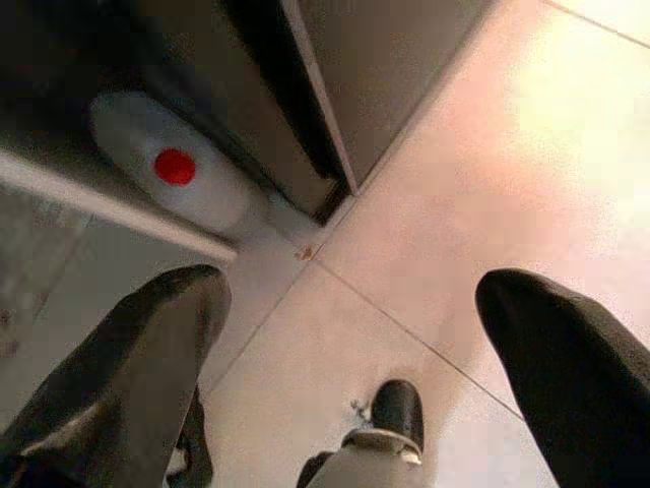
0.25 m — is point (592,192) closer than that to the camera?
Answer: no
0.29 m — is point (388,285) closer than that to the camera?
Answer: no
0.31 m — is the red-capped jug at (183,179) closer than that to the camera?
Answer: no
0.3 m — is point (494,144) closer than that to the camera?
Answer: no
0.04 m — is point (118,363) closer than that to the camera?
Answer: no
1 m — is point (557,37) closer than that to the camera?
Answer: yes
